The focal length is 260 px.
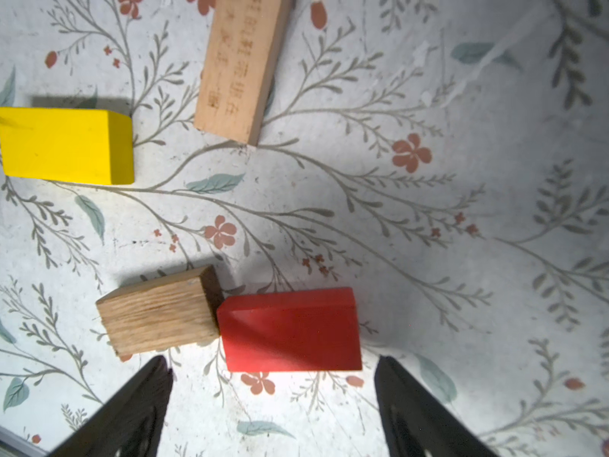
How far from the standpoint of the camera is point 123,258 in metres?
0.12

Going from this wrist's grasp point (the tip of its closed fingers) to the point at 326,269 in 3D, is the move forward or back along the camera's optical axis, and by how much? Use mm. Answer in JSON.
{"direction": "forward", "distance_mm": 24}

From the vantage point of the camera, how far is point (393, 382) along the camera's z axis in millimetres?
87

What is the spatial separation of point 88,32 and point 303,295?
0.493ft

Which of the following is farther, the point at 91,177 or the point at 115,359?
the point at 115,359

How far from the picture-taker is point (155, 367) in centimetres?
8.1

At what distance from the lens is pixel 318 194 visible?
0.11m

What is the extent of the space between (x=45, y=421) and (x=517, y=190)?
286 millimetres

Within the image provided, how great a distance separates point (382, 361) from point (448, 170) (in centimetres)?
7.3

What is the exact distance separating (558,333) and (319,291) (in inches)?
3.81

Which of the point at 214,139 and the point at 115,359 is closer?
the point at 214,139

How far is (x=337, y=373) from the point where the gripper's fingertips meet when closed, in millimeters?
45

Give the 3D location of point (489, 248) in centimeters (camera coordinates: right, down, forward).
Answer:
(7.4, 0.8, 11.4)

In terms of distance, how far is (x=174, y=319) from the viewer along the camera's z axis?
11.2 cm

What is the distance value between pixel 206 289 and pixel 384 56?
4.54 inches

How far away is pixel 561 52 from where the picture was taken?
100 millimetres

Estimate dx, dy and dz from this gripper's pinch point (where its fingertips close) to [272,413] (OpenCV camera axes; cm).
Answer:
(-0.7, 4.2, 4.0)

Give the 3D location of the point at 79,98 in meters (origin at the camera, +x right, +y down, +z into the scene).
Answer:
(-0.111, -0.060, 0.112)

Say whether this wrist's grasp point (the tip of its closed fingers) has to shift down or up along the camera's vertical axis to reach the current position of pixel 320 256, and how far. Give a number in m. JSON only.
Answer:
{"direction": "up", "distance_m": 0.037}

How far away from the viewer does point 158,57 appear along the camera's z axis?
107 mm

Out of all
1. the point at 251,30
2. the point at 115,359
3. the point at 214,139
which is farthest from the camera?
the point at 115,359

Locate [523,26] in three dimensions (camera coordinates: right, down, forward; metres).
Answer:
(0.076, -0.067, 0.099)

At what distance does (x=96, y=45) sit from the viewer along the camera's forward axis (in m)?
0.11

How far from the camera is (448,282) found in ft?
0.38

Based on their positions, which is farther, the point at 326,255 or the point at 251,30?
the point at 326,255

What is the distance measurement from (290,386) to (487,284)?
0.10 m

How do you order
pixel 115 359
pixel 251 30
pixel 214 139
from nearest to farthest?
1. pixel 251 30
2. pixel 214 139
3. pixel 115 359
